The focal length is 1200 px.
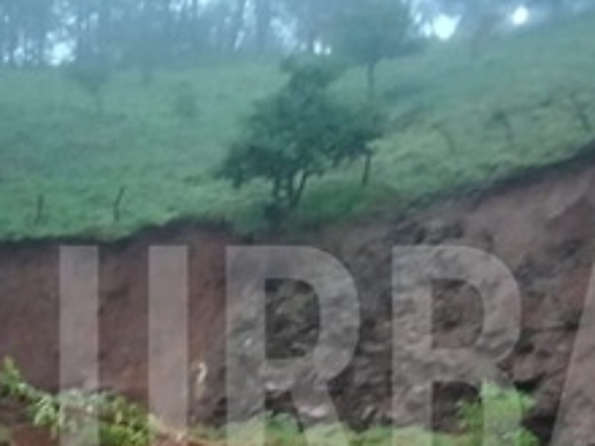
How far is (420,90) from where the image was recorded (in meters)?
31.1

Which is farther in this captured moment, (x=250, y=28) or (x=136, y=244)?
(x=250, y=28)

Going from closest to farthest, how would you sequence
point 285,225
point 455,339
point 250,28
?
point 455,339
point 285,225
point 250,28

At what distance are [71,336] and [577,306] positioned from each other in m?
10.3

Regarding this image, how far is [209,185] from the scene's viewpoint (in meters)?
26.3

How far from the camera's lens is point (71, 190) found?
92.0 feet

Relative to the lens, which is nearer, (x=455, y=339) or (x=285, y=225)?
(x=455, y=339)

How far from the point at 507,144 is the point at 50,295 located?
9.58m

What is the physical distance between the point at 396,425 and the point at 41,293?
974 centimetres

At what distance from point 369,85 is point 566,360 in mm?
14421

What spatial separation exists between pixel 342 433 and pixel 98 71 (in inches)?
1040

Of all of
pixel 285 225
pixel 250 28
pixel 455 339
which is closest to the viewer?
pixel 455 339

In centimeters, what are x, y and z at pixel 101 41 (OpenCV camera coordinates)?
(-806, -738, 4969)

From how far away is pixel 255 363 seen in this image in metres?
20.4

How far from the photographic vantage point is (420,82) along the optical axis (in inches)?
1259

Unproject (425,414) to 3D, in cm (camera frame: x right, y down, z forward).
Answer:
(192, 287, 1789)

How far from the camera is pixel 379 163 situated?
80.5 ft

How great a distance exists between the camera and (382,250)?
21.7m

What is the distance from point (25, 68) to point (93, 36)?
746 cm

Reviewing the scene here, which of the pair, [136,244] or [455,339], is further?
[136,244]

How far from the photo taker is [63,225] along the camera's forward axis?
2561 centimetres

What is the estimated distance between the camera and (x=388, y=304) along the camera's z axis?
20425mm

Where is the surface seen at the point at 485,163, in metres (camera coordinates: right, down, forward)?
(3.46, -1.07, 22.59)
